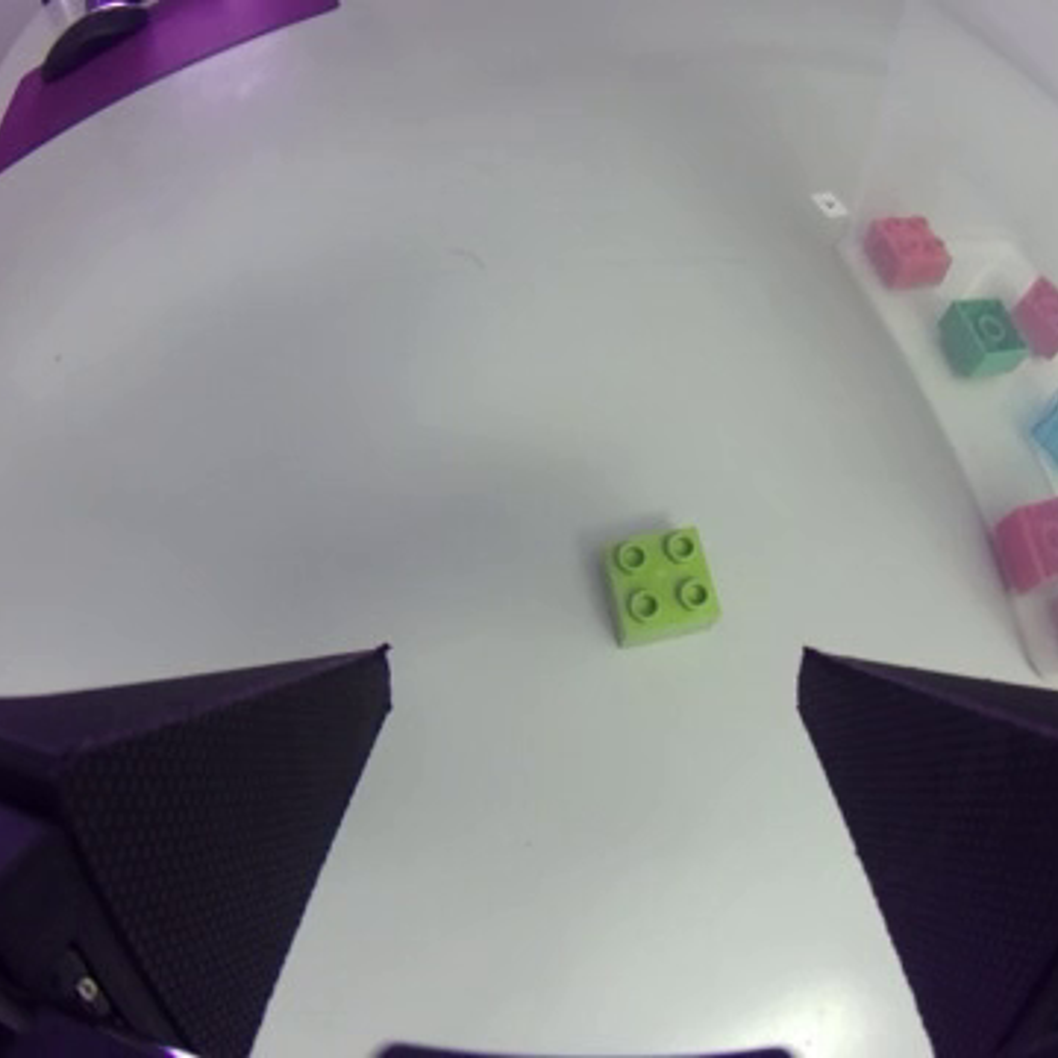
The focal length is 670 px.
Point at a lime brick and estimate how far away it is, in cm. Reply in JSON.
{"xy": [668, 589], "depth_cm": 20.9}
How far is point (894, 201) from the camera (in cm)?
24.3
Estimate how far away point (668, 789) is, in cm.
20.1
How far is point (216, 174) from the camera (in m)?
0.312
